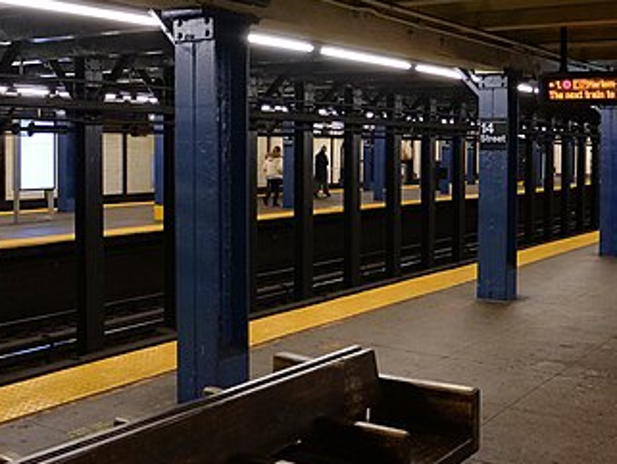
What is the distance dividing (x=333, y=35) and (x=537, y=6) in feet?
6.45

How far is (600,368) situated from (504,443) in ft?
6.16

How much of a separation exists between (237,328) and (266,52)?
16.3 feet

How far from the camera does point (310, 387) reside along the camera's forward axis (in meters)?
3.23

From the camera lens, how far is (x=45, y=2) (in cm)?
496

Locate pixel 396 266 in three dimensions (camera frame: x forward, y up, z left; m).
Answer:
(12.68, -0.53, -1.39)

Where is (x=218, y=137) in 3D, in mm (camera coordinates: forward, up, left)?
(4820, 559, 530)

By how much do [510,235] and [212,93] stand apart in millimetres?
4813

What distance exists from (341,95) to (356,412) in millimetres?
10862

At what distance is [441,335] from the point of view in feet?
23.3

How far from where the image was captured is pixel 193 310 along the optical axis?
16.5ft

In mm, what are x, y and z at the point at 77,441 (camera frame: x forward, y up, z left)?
(2491, -609, 671)

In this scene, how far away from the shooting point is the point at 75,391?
5562 millimetres

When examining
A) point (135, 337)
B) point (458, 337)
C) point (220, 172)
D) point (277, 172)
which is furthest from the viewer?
point (277, 172)

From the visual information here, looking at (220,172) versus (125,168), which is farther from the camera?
(125,168)

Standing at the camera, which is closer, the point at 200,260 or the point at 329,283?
the point at 200,260

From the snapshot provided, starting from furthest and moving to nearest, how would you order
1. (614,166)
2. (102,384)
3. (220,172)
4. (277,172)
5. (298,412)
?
(277,172) → (614,166) → (102,384) → (220,172) → (298,412)

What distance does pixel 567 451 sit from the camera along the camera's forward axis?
4429 millimetres

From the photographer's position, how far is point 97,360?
249 inches

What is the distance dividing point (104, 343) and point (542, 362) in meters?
4.46

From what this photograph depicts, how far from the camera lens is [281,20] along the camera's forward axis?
5.48 metres

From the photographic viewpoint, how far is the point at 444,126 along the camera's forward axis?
11.9 metres

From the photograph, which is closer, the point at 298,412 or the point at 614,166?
the point at 298,412
